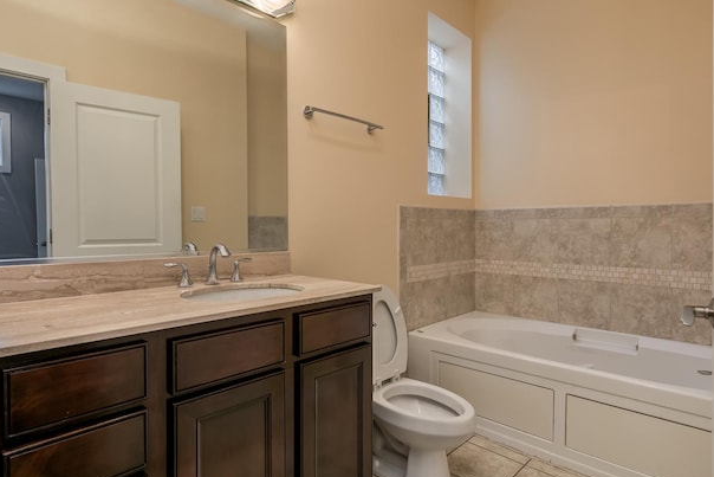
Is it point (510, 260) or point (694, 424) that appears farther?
point (510, 260)

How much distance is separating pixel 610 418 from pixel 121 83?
2.45 m

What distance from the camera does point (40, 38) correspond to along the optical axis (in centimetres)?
122

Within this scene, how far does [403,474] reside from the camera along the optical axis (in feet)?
5.91

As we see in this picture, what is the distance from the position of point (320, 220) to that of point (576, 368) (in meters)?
1.43

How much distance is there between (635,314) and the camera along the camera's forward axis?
7.88 feet

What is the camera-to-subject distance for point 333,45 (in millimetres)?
2020

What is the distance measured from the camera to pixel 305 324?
124 cm

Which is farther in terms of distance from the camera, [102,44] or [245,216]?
[245,216]

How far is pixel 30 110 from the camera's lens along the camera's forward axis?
1205mm

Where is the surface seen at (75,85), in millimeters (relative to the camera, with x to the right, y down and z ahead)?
(-927, -502, 1284)

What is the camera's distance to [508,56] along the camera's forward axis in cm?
287

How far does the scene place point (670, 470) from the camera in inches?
66.8

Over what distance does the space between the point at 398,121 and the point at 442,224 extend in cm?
78

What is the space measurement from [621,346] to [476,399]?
3.10 ft

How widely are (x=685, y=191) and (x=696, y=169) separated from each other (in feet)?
0.40

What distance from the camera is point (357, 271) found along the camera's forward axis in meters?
2.17

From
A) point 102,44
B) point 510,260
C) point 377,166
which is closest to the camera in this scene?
point 102,44

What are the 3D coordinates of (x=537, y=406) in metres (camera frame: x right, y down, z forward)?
(0.92, 0.86, 2.04)

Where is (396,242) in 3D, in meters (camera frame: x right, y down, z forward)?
(0.24, 0.02, 2.40)

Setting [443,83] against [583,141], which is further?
[443,83]

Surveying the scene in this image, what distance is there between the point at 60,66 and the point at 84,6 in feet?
0.73

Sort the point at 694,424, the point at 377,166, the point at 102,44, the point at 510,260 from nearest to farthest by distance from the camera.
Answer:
the point at 102,44 → the point at 694,424 → the point at 377,166 → the point at 510,260
